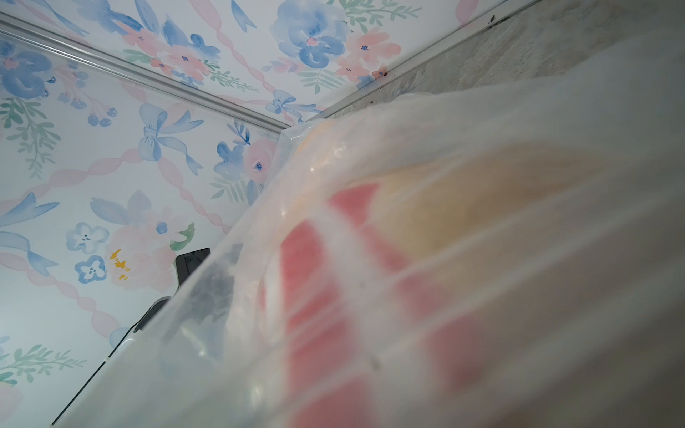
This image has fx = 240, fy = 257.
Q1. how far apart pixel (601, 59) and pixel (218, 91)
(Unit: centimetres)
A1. My estimate is 74.8 centimeters.

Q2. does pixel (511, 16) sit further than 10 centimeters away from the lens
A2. Yes

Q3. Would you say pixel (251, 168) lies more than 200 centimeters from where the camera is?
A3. No

